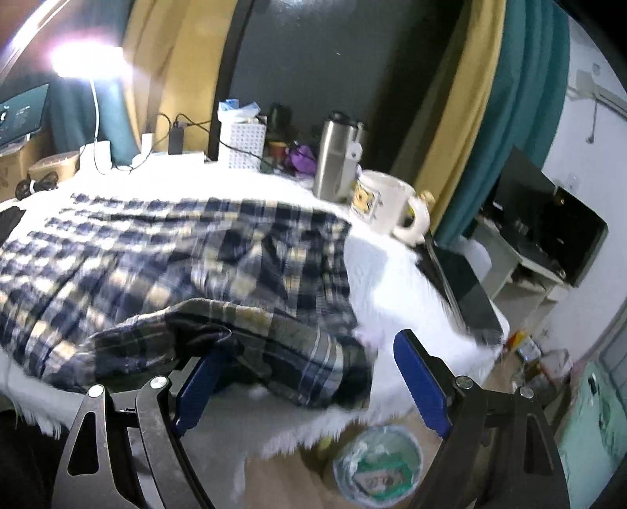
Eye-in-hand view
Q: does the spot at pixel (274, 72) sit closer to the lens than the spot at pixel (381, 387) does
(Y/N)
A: N.
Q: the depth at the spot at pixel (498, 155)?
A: 623 millimeters.
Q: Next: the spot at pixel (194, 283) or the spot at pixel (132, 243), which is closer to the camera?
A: The spot at pixel (194, 283).
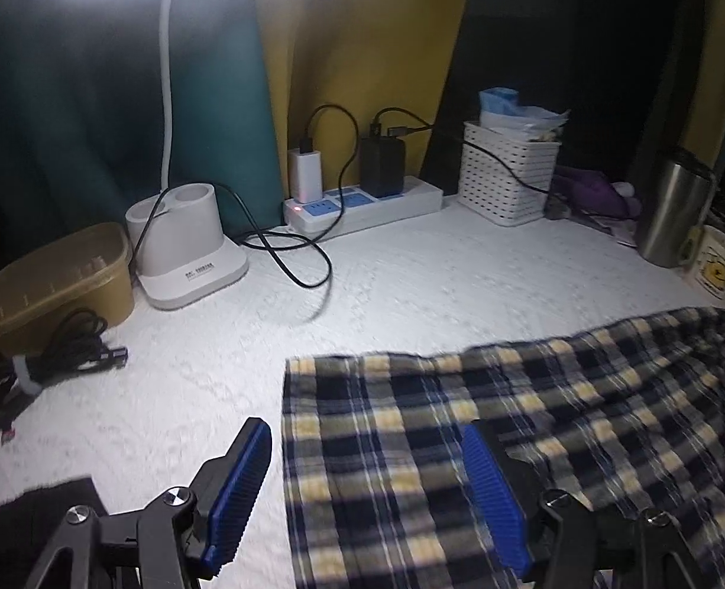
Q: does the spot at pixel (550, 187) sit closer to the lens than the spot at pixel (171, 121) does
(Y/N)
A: N.
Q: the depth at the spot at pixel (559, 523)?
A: 59 millimeters.
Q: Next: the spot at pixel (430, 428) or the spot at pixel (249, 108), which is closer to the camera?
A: The spot at pixel (430, 428).
